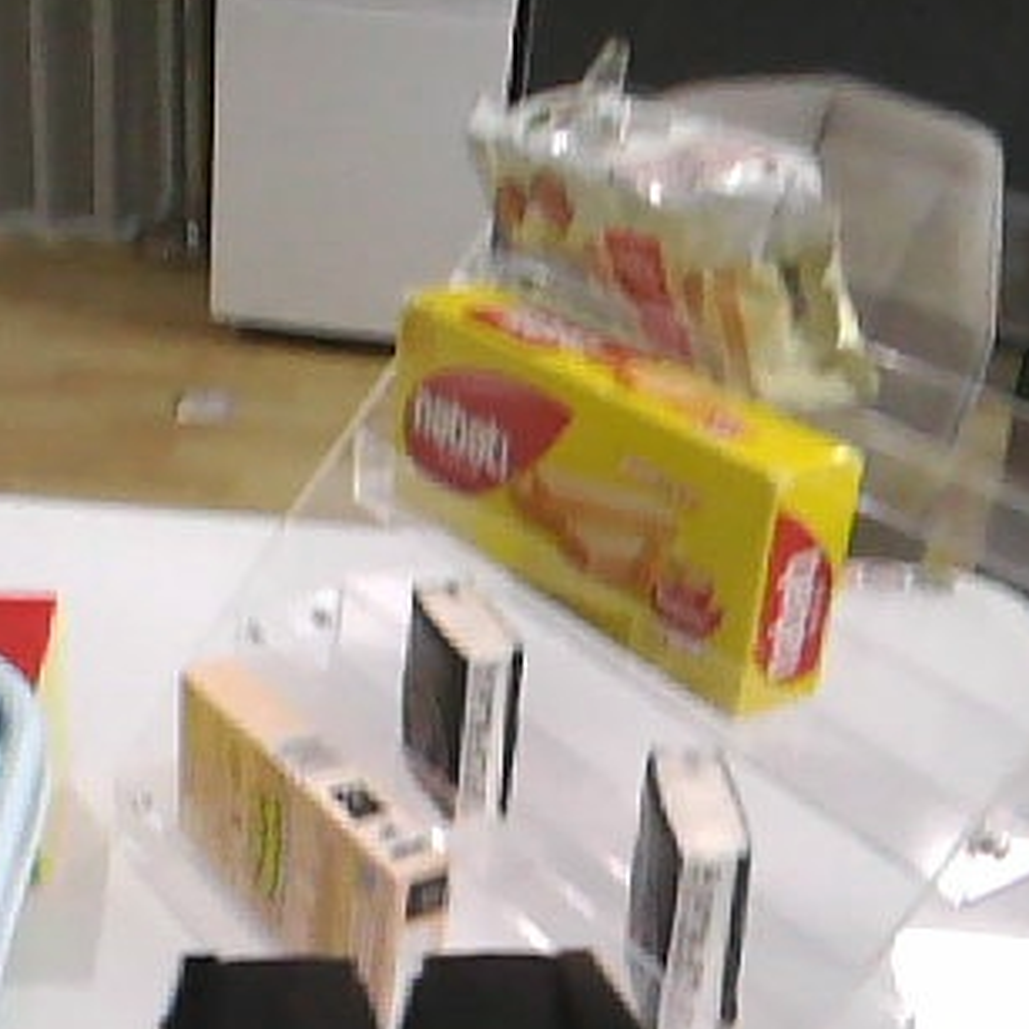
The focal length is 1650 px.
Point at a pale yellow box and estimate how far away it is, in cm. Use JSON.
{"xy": [648, 494], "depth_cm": 52.5}
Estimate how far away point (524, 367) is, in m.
0.563
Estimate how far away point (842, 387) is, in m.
0.543
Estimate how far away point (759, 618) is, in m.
0.500
